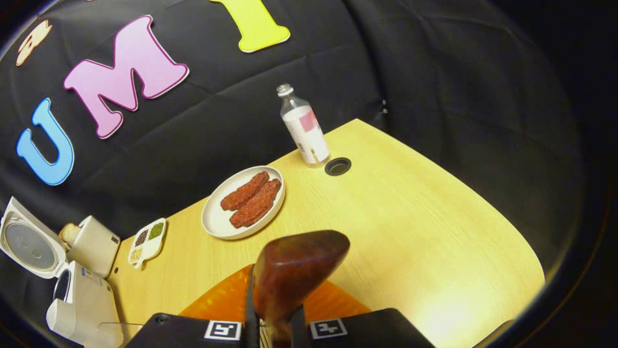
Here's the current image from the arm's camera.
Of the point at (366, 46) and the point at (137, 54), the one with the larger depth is the point at (366, 46).
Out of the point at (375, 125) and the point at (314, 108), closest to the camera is the point at (314, 108).
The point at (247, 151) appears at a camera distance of 60.0 cm.
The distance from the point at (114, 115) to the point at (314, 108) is 61.5 cm.
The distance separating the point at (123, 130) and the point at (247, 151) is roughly 39.5 cm.
